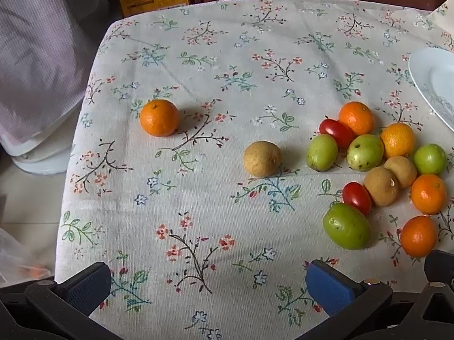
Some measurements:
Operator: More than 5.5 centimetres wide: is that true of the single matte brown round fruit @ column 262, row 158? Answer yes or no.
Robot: no
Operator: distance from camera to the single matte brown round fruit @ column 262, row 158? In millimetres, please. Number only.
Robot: 212
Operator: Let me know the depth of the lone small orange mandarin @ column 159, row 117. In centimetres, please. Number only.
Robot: 23.9
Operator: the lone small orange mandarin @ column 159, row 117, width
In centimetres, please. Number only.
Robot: 3.5
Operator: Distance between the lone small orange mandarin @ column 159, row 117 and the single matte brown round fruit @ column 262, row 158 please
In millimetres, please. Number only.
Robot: 91
